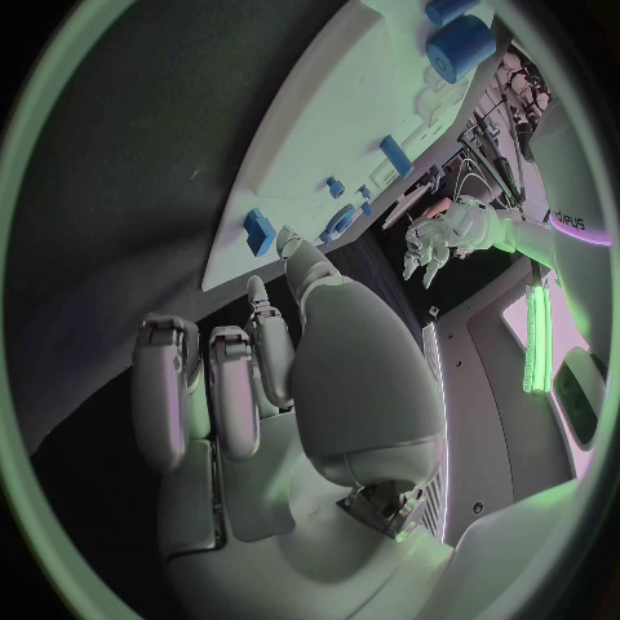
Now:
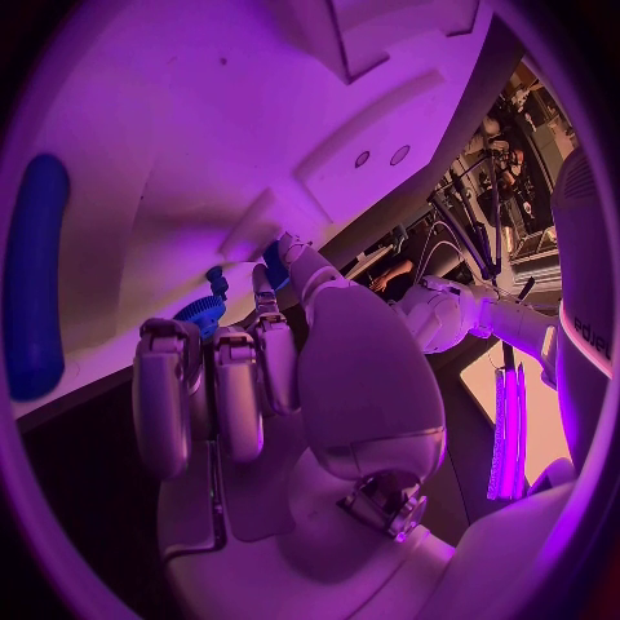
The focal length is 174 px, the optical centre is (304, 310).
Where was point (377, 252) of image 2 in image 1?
[416, 191]
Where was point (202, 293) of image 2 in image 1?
[348, 202]
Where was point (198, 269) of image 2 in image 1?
[357, 186]
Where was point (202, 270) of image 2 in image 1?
[357, 187]
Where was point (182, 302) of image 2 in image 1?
[341, 205]
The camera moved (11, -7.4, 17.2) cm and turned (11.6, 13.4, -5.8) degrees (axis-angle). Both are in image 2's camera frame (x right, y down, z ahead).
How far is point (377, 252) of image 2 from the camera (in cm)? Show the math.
In image 1: (416, 191)
Lens distortion: too large to triangulate
Depth by eye: about 140.9 cm
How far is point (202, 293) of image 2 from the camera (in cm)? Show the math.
In image 1: (348, 202)
Lens distortion: too large to triangulate
Depth by eye: about 14.0 cm
